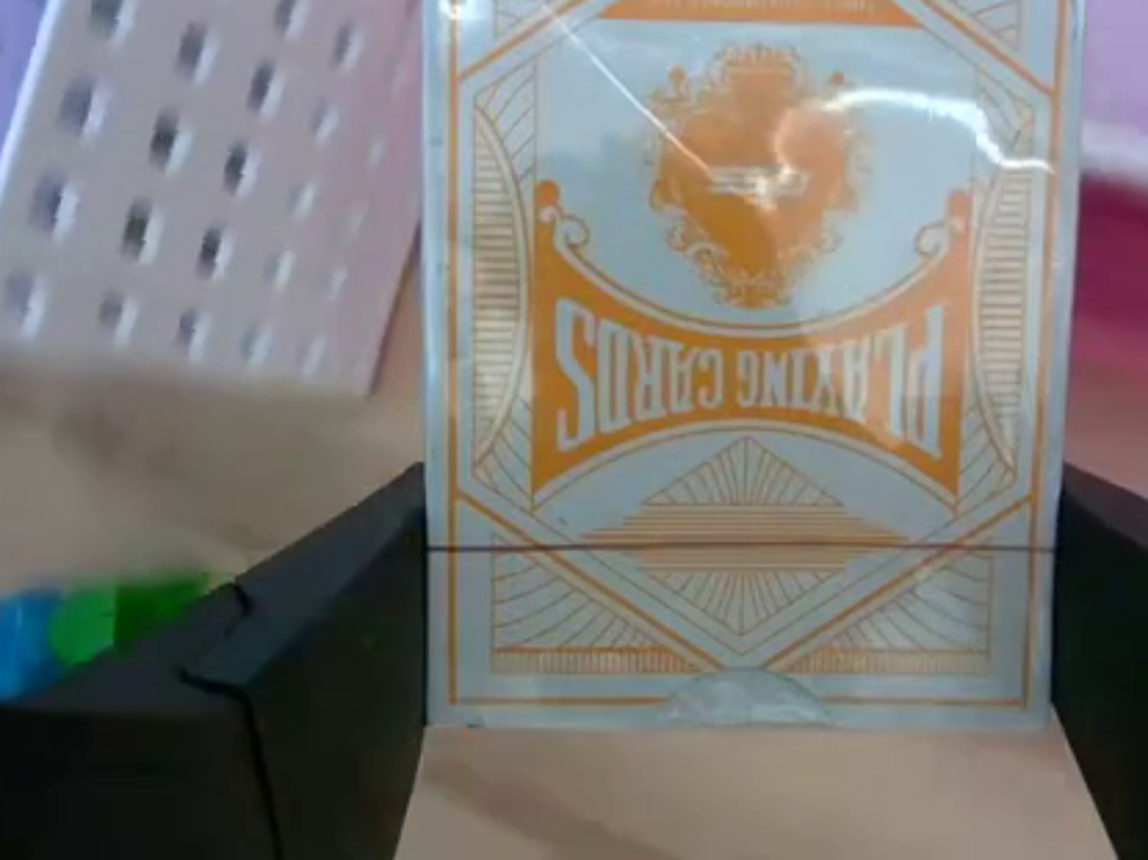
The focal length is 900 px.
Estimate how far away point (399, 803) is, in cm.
8.6
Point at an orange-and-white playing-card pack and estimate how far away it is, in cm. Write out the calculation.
Location: (756, 56)
Edge pixels: (427, 295), (1069, 295)
Size in pixels = 1069 - 427 = 642 px
Physical size: about 6.4 cm
Depth = focal length * physical size / size in pixels = 900 * 6.4 / 642 = 9.0 cm
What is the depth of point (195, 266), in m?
0.204
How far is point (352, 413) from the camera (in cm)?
28.1
